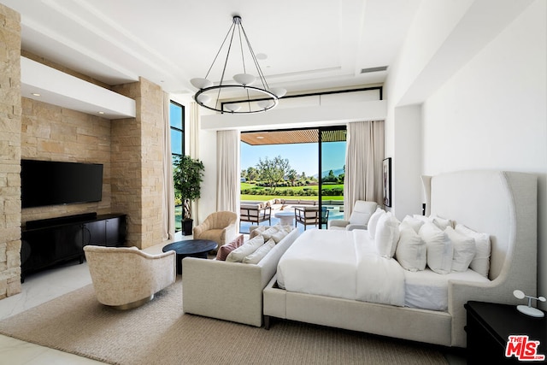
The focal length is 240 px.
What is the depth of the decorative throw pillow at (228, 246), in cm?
256.3
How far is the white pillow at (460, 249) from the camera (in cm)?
198.7
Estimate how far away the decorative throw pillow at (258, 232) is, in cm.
343.2
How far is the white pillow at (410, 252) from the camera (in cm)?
205.7
